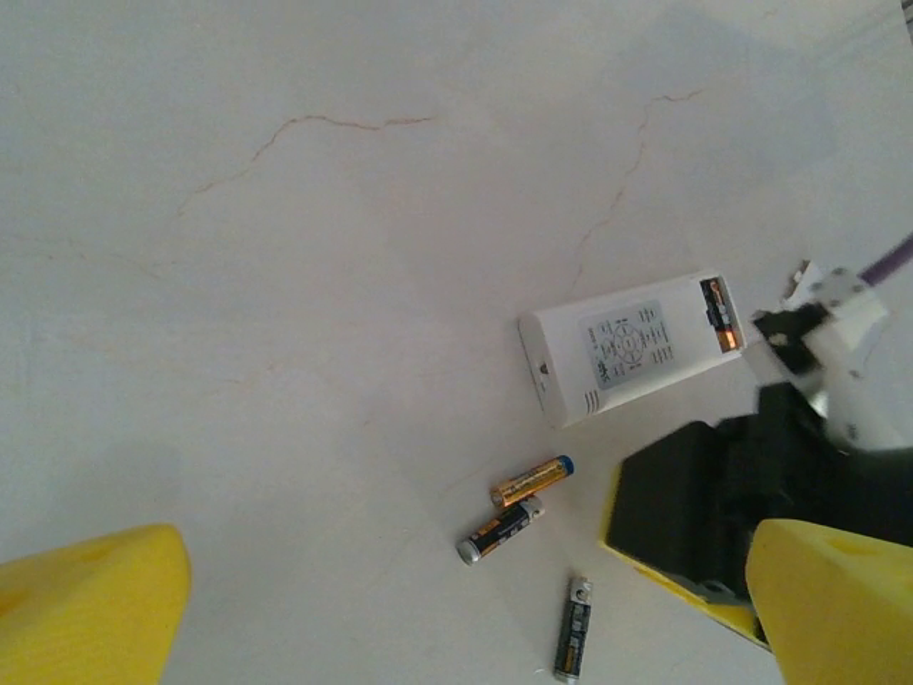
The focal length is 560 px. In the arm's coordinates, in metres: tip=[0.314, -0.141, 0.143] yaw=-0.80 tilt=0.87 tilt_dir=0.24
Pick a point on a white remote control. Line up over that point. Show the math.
White remote control: pixel (635, 347)
Going straight down, the gripper lands at: (284, 524)
Gap right in the picture ≈ 0.163 m
Gap up in the picture ≈ 0.080 m
Picture right, in the arm's axes = (cos(yaw), sin(yaw)) = (cos(-0.80), sin(-0.80)) = (0.697, -0.717)
Picture up, in the arm's axes = (-sin(yaw), cos(yaw)) = (0.717, 0.697)
Move = gap right × picture right + gap up × picture up = 0.163 × (0.697, -0.717) + 0.080 × (0.717, 0.697) = (0.171, -0.061) m
Goal = tip + move = (0.314, -0.141) + (0.171, -0.061) = (0.485, -0.202) m
Distance to move = √(0.171² + (-0.061)²) = 0.182 m
Lined up to begin with (within 0.02 m)? 0.182 ≥ 0.02, so no
